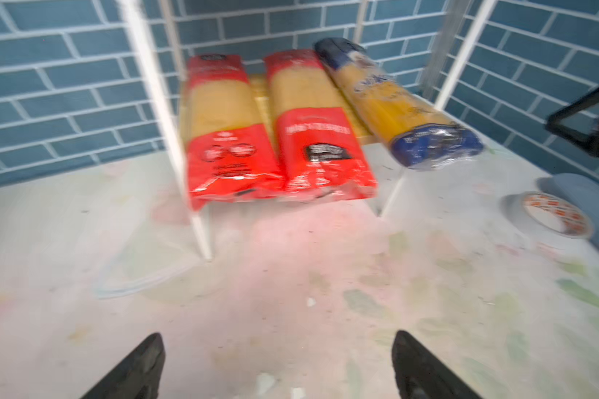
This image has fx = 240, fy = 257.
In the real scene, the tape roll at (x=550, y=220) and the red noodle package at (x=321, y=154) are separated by 43.5 centimeters, point to point.
